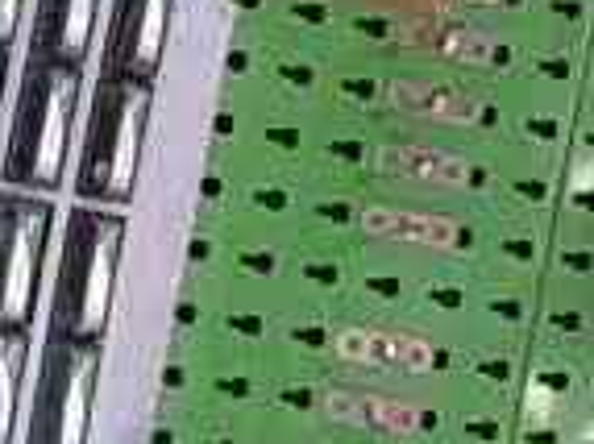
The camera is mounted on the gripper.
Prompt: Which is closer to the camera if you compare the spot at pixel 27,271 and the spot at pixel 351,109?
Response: Looks like the spot at pixel 27,271.

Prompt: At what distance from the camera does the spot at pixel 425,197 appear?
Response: Somewhere near 72.4 centimetres.

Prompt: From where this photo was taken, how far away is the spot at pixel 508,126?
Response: Looks like 72.0 centimetres.

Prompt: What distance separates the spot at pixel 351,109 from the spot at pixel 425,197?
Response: Looks like 9.2 centimetres.

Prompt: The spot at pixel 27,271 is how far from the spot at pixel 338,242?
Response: It's about 23.6 centimetres.

